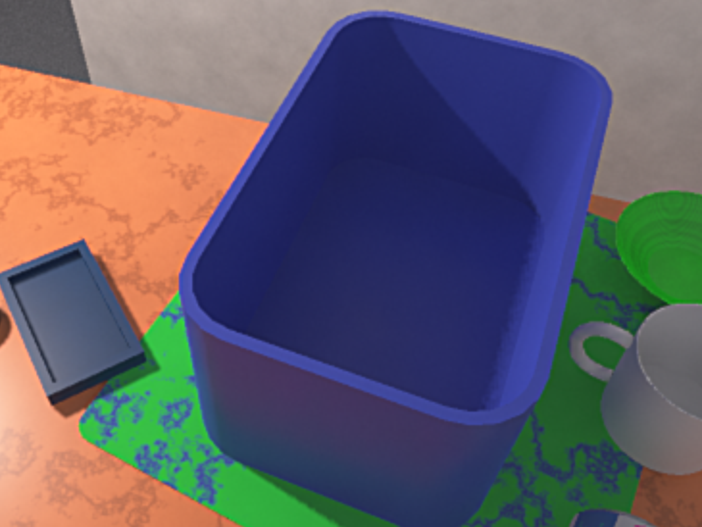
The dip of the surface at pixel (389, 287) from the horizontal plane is 0 degrees.
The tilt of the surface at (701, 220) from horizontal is 41 degrees.
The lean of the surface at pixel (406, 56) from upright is 0 degrees.
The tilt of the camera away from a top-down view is 38 degrees.
